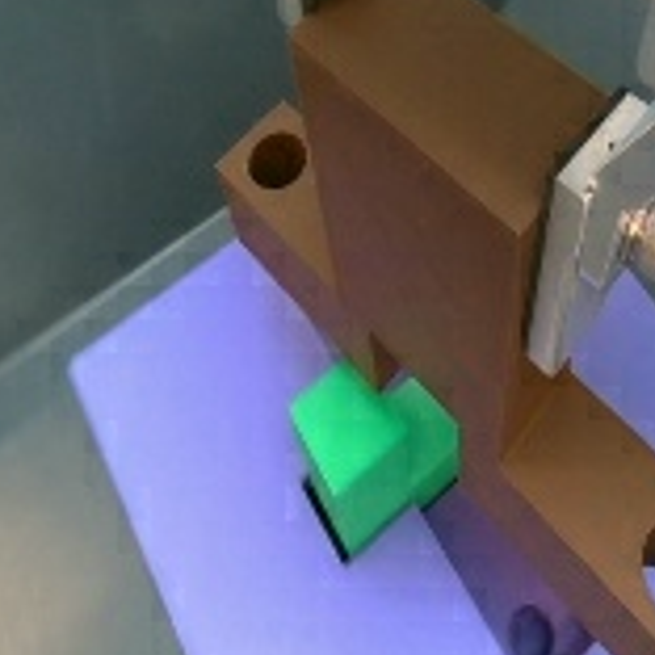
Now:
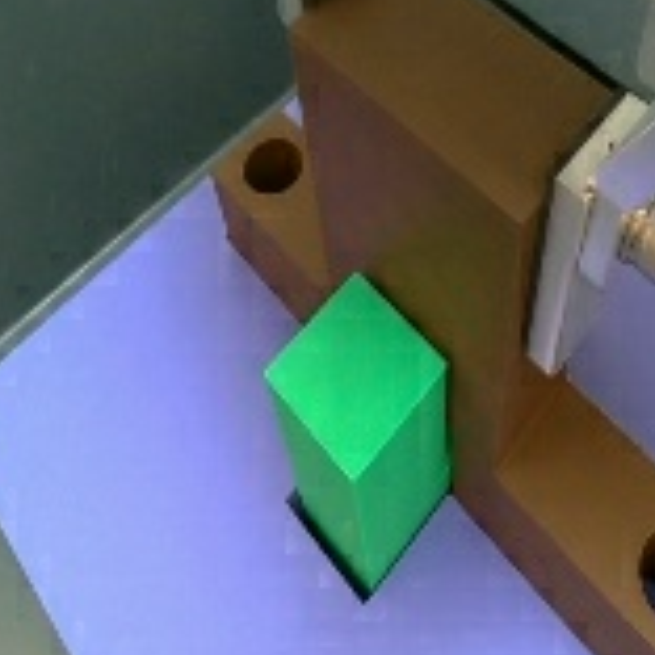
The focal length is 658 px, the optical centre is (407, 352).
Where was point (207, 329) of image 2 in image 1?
[259, 337]
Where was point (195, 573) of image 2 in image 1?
[232, 517]
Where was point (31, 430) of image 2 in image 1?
[129, 388]
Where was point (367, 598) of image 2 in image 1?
[348, 561]
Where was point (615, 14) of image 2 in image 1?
hidden
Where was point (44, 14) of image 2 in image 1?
[161, 55]
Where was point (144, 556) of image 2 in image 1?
[199, 497]
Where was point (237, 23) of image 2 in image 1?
hidden
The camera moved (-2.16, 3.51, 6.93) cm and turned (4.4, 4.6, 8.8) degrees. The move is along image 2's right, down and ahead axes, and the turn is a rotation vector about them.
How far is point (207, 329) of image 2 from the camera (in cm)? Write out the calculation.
Match in image 1: (259, 337)
Lens distortion: small
Without the rotation = (259, 337) rotated by (-4.4, -4.6, -8.8) degrees = (205, 415)
Parallax in y = 415 - 329 = 86 px
Pixels from centre = 415 - 352 = 63 px
Depth = (focal length * move down - pixels from centre * move ahead) / parallax = (658 * 3.51 - 63 * 6.93) / 86 = (2309.58 - 436.59) / 86 = 1872.99 / 86 = 21.8 cm
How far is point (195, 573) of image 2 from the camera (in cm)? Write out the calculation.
Match in image 1: (232, 517)
Lens distortion: small, but non-square pixels can throw off triangulation
Depth: about 18.5 cm
